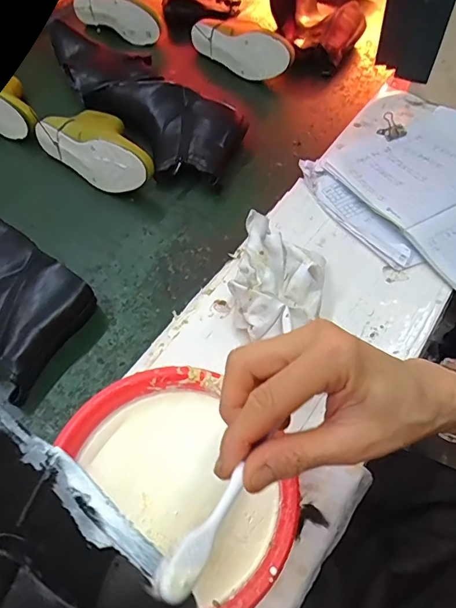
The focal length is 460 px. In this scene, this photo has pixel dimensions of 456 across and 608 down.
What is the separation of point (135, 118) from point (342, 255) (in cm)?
42.7

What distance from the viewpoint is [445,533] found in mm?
424

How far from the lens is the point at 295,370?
238 millimetres

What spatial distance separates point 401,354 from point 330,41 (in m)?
0.635

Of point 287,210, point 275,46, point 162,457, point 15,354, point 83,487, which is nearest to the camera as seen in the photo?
point 83,487

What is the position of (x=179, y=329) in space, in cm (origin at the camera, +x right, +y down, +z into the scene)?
(-5.3, 2.8, 50.2)

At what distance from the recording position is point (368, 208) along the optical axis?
1.911ft

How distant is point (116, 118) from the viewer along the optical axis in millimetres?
742

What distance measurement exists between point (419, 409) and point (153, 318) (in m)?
0.366

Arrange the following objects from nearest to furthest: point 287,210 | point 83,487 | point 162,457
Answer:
1. point 83,487
2. point 162,457
3. point 287,210

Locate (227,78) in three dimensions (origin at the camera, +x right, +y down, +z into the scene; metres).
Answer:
(-0.002, -0.430, 0.867)

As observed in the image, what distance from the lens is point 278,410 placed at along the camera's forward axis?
0.236m

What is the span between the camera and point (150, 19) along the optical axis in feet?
2.944

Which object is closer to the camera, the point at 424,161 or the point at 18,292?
the point at 18,292

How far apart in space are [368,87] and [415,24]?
162 mm

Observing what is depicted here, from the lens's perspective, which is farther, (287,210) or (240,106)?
(240,106)

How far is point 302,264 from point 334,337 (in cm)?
27.0

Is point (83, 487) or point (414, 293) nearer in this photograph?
point (83, 487)

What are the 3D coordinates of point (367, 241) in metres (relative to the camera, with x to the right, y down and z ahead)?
(0.172, -0.076, 0.559)

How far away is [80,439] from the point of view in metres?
0.370

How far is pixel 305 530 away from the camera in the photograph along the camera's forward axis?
38.5cm

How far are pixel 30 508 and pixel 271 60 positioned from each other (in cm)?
79.4

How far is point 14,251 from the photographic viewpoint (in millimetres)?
567
